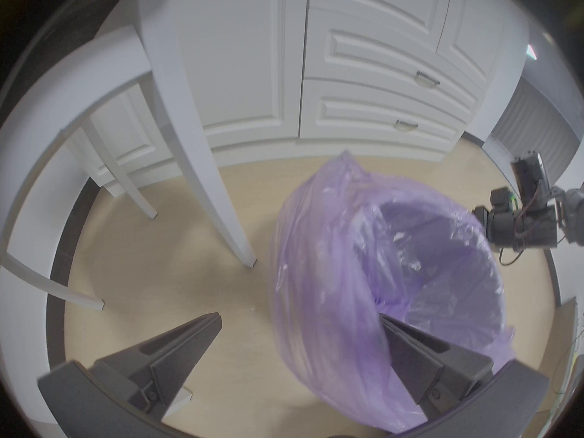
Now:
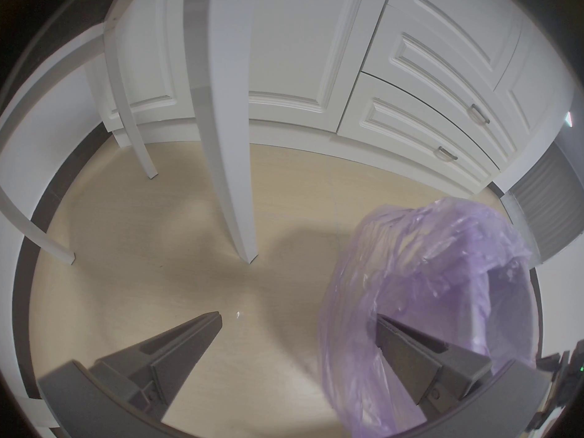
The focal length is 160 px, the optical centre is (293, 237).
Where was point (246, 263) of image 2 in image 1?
[249, 268]
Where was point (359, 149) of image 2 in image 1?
[324, 144]
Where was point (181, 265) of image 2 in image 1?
[199, 283]
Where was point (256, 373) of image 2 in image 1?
[278, 353]
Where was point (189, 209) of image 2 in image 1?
[192, 237]
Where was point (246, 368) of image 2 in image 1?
[269, 351]
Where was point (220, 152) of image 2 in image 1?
[209, 203]
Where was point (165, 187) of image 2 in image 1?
[167, 223]
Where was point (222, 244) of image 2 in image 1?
[227, 258]
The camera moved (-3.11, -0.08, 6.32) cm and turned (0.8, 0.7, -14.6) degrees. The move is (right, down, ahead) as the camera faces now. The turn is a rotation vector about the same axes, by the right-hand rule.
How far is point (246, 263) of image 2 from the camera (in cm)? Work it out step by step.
In image 1: (249, 268)
Lens distortion: small
With the camera's turn undone = (249, 268) rotated by (-0.8, -0.7, 14.6) degrees = (240, 258)
Parallax in x = 240 - 246 = -6 px, too small to triangulate
Depth by eye ≈ 28.1 cm
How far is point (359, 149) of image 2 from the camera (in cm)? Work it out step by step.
In image 1: (324, 144)
Lens distortion: too large to triangulate
Depth by eye ≈ 44.3 cm
